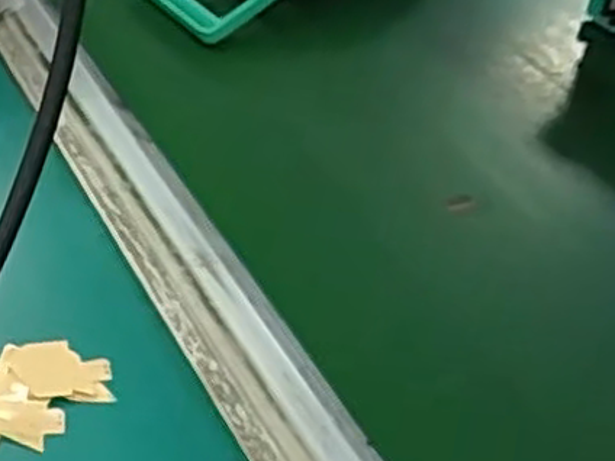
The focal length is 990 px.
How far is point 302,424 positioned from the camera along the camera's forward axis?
1.234 feet

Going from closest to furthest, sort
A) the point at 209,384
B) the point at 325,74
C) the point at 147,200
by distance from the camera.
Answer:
1. the point at 209,384
2. the point at 147,200
3. the point at 325,74

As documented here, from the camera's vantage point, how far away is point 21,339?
0.387 metres

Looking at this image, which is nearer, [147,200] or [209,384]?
[209,384]

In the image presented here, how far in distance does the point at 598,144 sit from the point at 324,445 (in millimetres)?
233

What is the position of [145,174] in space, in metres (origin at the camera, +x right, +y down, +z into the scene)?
(-0.078, -0.027, 0.469)

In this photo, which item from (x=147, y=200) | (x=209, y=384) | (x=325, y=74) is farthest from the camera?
(x=325, y=74)

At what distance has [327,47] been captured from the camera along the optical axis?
1.880 ft

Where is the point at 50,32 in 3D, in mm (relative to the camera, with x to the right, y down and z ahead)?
(-147, -113, 556)

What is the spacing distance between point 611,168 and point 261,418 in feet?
0.743

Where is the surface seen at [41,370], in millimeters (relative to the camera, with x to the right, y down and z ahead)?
(-103, 54, 373)

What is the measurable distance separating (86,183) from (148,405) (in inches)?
5.36

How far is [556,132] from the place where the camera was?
53.4 cm

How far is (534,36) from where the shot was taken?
1.880ft

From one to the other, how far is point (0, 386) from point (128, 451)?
5.7cm

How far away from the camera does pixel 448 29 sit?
57.6 centimetres

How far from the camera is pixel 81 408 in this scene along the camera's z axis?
366 mm

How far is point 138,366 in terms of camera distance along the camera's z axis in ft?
1.259

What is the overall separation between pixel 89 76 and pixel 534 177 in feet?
0.749

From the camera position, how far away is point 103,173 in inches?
18.47

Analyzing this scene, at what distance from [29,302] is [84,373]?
0.161 ft
